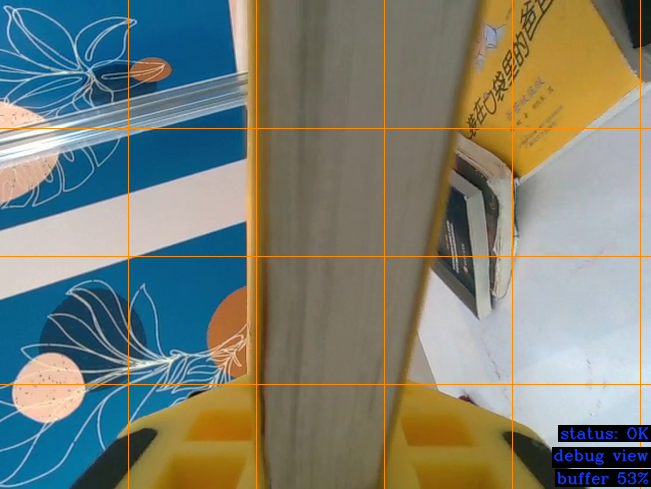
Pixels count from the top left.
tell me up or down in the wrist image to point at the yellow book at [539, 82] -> up
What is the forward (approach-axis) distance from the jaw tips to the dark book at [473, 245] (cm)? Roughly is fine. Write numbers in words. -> twenty-two centimetres
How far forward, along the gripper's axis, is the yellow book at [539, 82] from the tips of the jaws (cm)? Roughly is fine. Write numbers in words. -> eighteen centimetres
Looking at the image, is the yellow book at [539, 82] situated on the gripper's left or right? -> right
